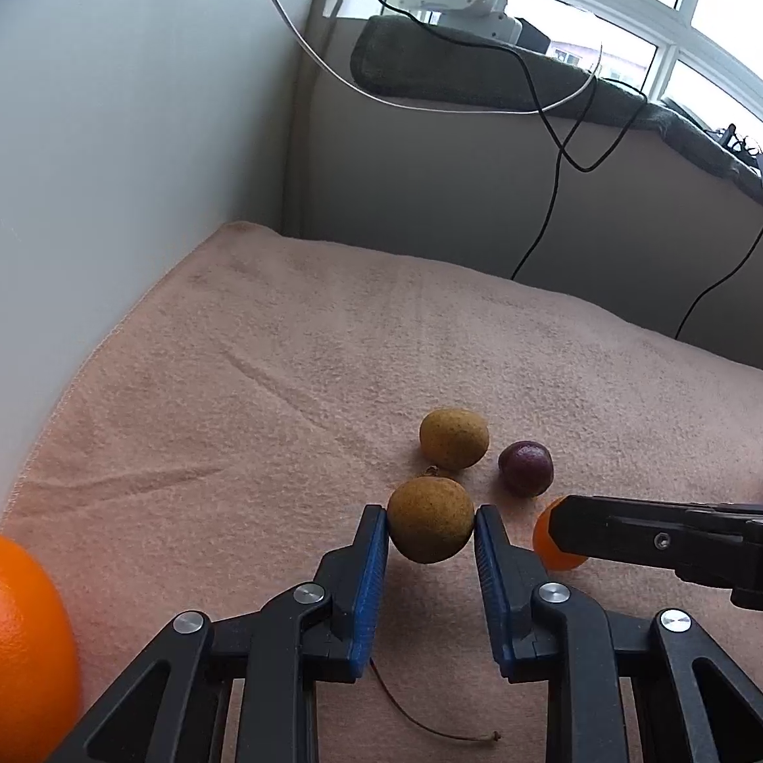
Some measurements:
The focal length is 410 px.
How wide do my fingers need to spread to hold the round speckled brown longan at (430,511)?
2.4 centimetres

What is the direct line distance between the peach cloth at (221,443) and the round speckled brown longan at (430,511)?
9.1 centimetres

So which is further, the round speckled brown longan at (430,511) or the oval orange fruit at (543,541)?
the oval orange fruit

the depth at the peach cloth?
14.5 centimetres

